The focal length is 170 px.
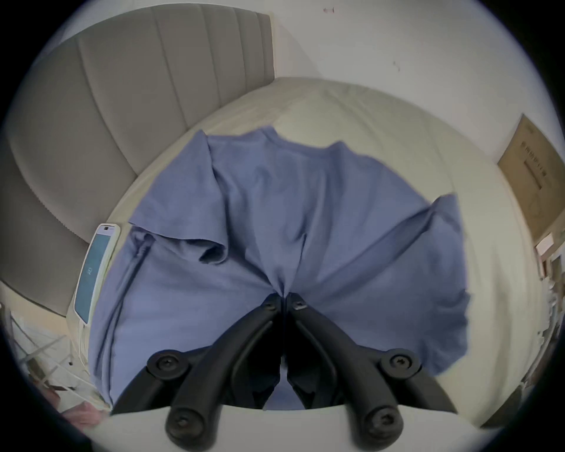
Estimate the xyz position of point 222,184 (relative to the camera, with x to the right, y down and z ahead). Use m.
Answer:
(-0.074, -0.051, 0.192)

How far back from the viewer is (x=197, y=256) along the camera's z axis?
0.155 metres

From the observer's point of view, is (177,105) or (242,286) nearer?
(242,286)

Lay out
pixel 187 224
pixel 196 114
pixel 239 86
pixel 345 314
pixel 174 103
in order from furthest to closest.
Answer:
pixel 239 86 → pixel 196 114 → pixel 174 103 → pixel 187 224 → pixel 345 314

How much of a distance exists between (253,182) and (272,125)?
0.227 metres

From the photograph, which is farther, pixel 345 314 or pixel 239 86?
pixel 239 86

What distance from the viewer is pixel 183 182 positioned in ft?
0.620

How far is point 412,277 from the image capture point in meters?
0.146

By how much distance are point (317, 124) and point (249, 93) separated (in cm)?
32.2

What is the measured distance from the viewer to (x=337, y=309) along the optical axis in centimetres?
14.1

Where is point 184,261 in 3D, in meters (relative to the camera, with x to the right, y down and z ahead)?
(-0.106, 0.038, 0.159)

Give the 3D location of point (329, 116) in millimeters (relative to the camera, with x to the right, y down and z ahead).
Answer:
(117, -276, 348)

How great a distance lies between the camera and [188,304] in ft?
0.465

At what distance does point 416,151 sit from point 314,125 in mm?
228

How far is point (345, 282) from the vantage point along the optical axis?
0.483ft

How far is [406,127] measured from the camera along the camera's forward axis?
321 mm

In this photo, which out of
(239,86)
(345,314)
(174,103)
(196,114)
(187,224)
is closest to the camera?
(345,314)

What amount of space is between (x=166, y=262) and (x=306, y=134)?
0.311 metres

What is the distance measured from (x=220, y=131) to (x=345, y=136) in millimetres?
272

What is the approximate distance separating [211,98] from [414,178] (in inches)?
18.78

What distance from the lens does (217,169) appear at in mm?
200

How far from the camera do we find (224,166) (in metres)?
0.203
